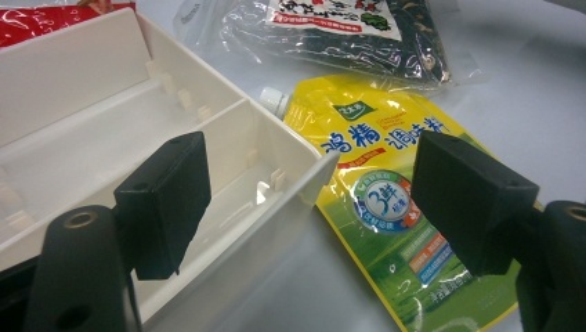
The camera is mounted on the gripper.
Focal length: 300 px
The depth of the point at (46, 206) is 179 mm.
The camera is separated from the point at (43, 107) by 203 mm.
The nearer to the camera, of the point at (22, 127) and the point at (478, 32), is the point at (22, 127).
From the viewpoint of this photo, the point at (10, 152) is 198 mm away.
